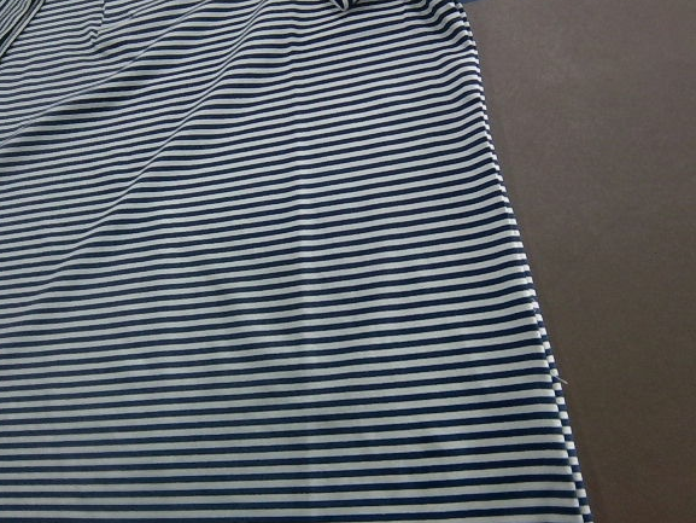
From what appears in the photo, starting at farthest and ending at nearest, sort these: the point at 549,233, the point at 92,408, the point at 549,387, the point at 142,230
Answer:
the point at 142,230 > the point at 92,408 > the point at 549,233 > the point at 549,387

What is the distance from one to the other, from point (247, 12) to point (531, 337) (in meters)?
0.278

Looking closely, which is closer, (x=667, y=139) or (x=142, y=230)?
(x=667, y=139)

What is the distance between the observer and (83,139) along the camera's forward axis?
1.205 feet

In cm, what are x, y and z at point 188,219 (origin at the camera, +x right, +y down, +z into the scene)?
(-9.3, -2.5, 32.8)

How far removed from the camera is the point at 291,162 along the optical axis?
32.3 centimetres

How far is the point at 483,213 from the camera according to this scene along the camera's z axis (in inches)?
11.20

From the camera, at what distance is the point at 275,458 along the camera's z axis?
0.270 metres

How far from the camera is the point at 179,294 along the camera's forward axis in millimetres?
313

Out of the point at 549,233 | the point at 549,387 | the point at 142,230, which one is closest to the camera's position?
the point at 549,387

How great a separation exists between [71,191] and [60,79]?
0.309ft

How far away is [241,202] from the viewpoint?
1.059 feet

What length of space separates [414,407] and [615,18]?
240 mm

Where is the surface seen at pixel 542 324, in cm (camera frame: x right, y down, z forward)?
(9.0, 2.9, 25.9)

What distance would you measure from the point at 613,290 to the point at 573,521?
0.103 meters

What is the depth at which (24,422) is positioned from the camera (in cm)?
30.8

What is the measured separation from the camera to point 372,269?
290 mm

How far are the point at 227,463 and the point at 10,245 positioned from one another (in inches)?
8.02

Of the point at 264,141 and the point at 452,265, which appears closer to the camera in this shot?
the point at 452,265

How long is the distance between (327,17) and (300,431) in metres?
0.252

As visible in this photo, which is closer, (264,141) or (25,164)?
(264,141)

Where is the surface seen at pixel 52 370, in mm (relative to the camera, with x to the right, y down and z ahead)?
(-166, 61, 315)

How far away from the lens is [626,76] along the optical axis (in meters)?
0.294
